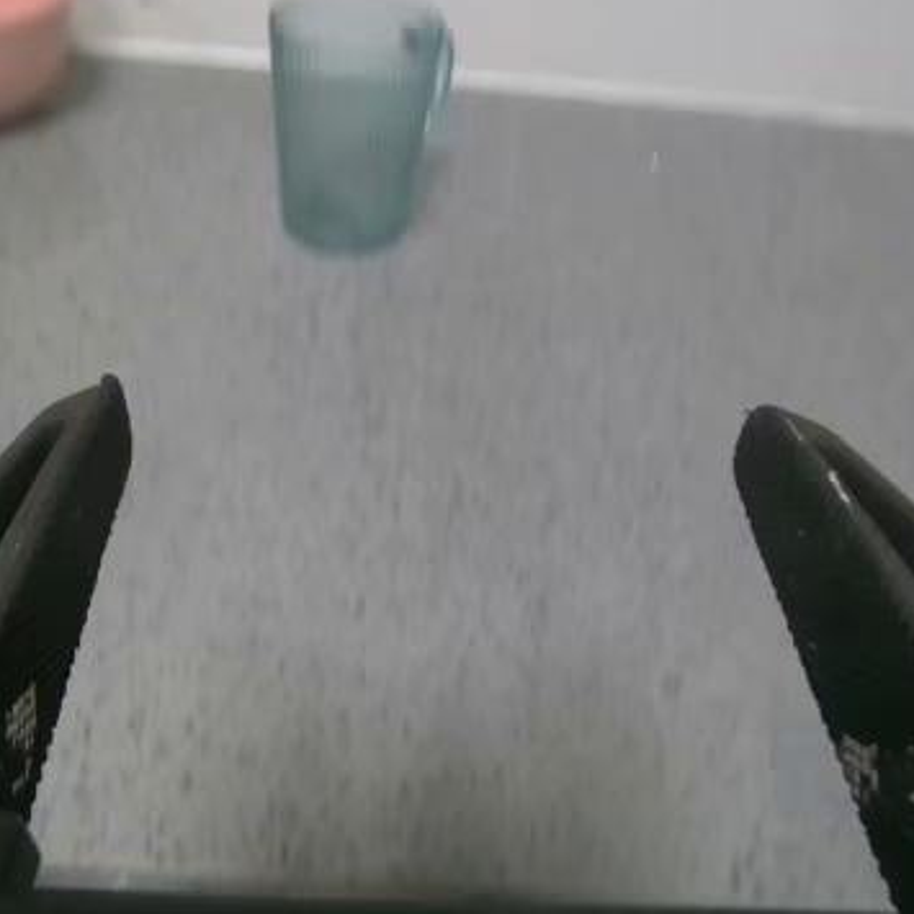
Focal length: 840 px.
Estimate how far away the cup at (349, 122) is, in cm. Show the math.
Physical size ≈ 8.1 cm
Edges: (274, 122), (436, 122)
Size in the image = 436 - 274 = 162 px
Distance = focal length × physical size / size in the image = 840 × 8.1 / 162 = 42.0 cm
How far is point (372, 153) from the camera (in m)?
0.409
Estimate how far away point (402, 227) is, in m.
0.466
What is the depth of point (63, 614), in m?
0.096
